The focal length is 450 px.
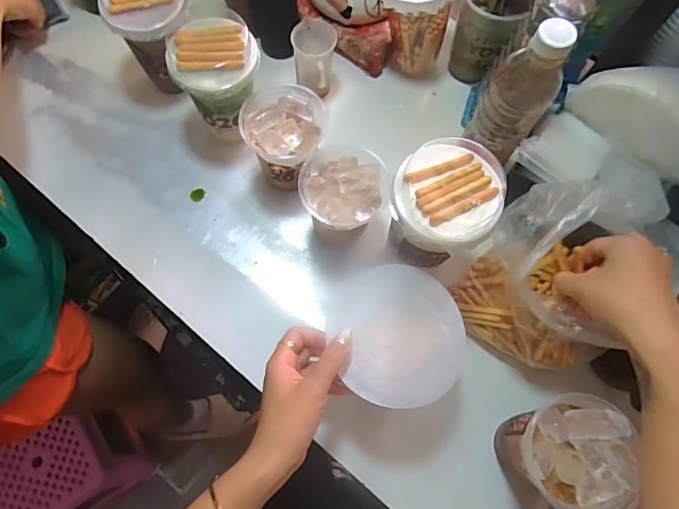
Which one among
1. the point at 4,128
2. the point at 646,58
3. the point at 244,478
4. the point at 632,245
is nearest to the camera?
the point at 244,478

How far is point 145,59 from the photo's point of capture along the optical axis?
53.1 cm

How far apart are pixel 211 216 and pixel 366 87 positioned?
0.267 meters

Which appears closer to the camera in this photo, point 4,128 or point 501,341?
point 501,341

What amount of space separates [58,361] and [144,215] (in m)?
0.218

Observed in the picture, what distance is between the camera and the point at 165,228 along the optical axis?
525 millimetres

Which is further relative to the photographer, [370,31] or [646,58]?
[370,31]

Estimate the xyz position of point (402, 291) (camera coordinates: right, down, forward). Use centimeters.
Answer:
(5.7, 3.4, 41.4)

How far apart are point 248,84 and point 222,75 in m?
0.034

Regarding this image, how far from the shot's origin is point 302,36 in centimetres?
55.0

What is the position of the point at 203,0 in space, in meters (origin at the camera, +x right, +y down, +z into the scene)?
(-0.191, -0.355, 0.635)

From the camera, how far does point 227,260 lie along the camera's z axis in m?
0.520

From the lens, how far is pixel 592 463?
358 mm

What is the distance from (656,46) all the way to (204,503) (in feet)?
1.835

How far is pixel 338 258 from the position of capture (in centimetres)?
53.0

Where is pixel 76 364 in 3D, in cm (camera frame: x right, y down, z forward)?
(-34.7, 14.5, 58.2)

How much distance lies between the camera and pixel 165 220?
527 mm

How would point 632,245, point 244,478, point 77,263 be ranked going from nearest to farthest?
point 244,478 → point 632,245 → point 77,263

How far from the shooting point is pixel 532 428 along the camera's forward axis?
367mm

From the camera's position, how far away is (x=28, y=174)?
1.765ft

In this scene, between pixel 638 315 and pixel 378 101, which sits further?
pixel 378 101

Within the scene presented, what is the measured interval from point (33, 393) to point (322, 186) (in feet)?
1.435

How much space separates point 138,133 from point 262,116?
0.195 m
